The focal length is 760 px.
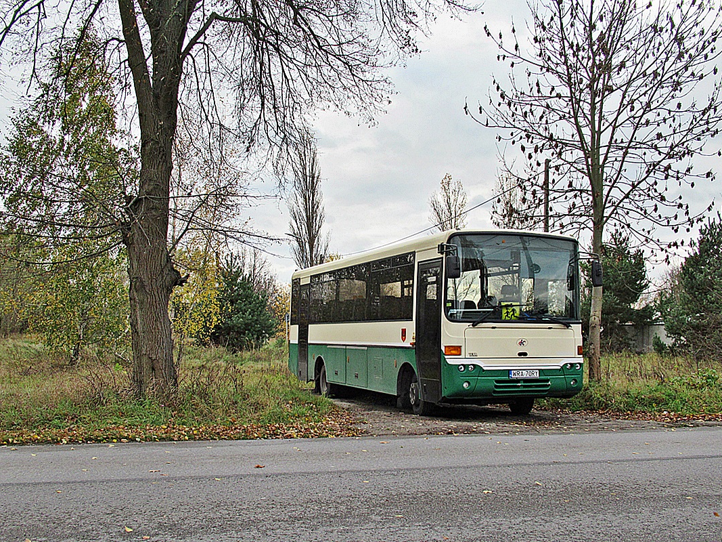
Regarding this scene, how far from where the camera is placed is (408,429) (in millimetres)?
12642

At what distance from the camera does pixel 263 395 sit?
48.7ft

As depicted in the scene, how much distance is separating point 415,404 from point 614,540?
960 centimetres

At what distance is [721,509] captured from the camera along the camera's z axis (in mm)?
6311

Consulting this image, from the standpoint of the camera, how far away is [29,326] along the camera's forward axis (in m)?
23.7

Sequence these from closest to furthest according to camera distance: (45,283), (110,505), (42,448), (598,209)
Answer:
(110,505), (42,448), (598,209), (45,283)

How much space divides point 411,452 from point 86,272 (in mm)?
15766

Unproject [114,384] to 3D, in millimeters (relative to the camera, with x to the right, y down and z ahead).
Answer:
(-4571, 2098, 14044)

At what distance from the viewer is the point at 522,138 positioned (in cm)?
1679

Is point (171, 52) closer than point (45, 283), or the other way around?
point (171, 52)

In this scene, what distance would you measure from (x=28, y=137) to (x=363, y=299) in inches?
406

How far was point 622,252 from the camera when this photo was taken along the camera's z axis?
16982 mm

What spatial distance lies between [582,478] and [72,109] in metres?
15.3

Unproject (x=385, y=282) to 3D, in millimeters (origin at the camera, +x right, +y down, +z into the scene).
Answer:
(515, 237, 16048)

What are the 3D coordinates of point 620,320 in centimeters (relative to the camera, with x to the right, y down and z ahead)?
(1254, 240, 3668)

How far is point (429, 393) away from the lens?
1413cm

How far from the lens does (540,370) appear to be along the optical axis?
13859 mm

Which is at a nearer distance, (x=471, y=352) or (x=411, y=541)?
(x=411, y=541)

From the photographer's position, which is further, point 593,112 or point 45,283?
point 45,283

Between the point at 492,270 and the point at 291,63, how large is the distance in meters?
5.66

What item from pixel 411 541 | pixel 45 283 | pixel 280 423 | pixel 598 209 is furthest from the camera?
pixel 45 283

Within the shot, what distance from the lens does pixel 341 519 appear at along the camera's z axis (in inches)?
234

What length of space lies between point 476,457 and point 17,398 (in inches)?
343
